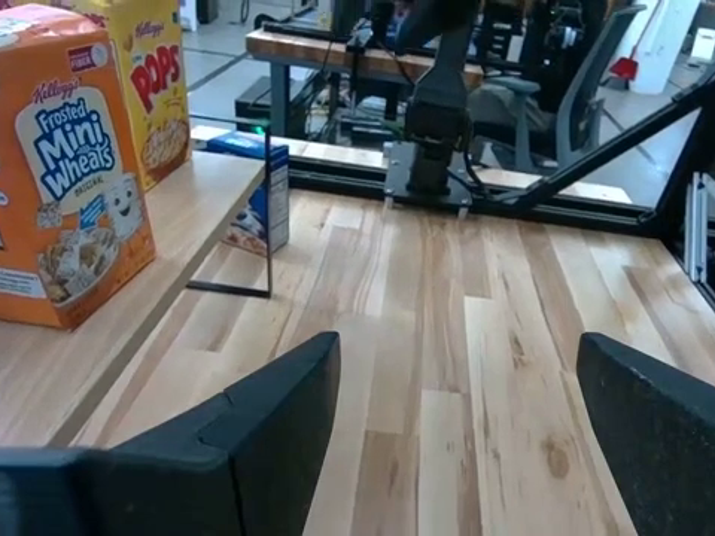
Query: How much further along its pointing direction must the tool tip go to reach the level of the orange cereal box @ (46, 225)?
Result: About 9.6 cm
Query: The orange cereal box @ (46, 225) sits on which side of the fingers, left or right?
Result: Left
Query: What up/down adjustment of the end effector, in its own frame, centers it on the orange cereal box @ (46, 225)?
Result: Up: 0.6 cm
